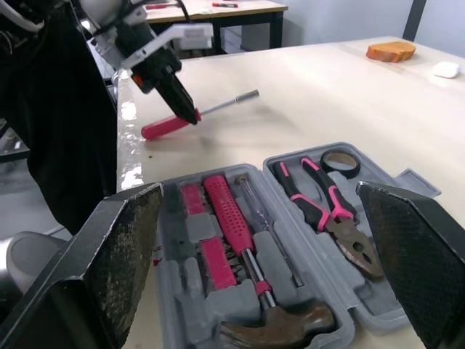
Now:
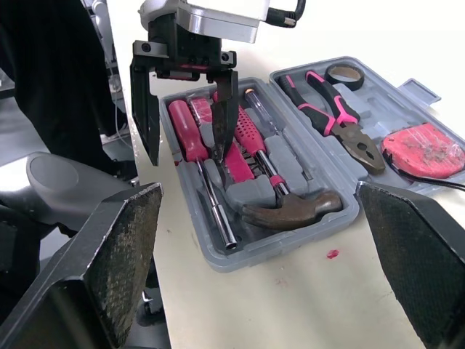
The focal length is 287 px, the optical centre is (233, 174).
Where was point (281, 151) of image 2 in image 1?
[270, 250]
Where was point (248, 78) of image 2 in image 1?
[242, 165]
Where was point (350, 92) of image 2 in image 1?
[345, 182]
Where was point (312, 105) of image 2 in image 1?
[305, 195]
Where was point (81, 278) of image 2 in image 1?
on the gripper
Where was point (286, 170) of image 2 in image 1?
[274, 274]
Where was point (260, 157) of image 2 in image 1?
[246, 257]
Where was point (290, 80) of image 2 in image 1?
[284, 167]
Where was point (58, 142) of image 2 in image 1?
[62, 205]
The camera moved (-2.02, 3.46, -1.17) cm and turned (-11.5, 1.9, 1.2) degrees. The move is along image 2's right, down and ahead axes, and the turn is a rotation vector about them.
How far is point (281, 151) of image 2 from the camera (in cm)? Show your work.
Match in image 1: (270, 250)
Lens distortion: small
Without the rotation = (270, 250) rotated by (11.5, -1.9, -1.2) degrees = (260, 190)
Disparity in y = 190 - 151 = 39 px
Pixels from centre = 190 - 174 = 16 px
Depth = (focal length × move down - pixels from centre × move ahead) / disparity = (287 × 3.46 - 16 × (-1.17)) / 39 = (993.02 - (-18.72)) / 39 = 1011.74 / 39 = 25.9 cm
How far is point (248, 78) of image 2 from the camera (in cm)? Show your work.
Match in image 1: (242, 165)
Lens distortion: small
Without the rotation = (242, 165) rotated by (11.5, -1.9, -1.2) degrees = (232, 106)
Disparity in y = 106 - 78 = 28 px
Pixels from centre = 106 - 174 = -68 px
Depth = (focal length × move down - pixels from centre × move ahead) / disparity = (287 × 3.46 - (-68) × (-1.17)) / 28 = (993.02 - 79.56) / 28 = 913.46 / 28 = 32.6 cm
